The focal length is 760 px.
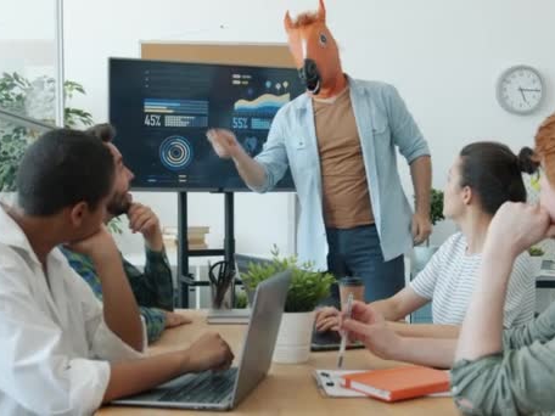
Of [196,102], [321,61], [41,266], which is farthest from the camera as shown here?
[196,102]

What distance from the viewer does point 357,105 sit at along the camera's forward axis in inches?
112

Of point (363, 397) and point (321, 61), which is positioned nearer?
point (363, 397)

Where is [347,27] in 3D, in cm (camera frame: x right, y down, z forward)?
(50, -130, 542)

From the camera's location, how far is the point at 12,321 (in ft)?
3.85

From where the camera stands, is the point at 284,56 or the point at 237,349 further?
the point at 284,56

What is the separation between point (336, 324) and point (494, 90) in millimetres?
4178

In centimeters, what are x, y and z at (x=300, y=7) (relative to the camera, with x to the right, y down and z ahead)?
(16, -143, 542)

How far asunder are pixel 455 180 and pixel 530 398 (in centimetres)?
104

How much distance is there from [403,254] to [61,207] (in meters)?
1.70

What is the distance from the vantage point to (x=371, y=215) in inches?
110

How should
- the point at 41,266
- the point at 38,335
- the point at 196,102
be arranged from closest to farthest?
the point at 38,335 < the point at 41,266 < the point at 196,102

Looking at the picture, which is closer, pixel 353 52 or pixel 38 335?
pixel 38 335

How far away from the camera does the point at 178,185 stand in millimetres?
3470

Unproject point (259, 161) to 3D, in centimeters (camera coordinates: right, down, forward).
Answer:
(-7, -18, 291)

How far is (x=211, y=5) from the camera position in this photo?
17.8 feet

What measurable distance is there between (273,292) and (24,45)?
3069 millimetres

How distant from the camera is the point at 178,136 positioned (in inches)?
135

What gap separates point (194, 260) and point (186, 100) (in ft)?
5.80

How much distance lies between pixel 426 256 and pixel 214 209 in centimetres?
201

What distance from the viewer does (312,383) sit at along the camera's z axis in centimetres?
135

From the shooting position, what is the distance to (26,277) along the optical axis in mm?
1316

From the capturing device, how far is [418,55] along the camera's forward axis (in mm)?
5421
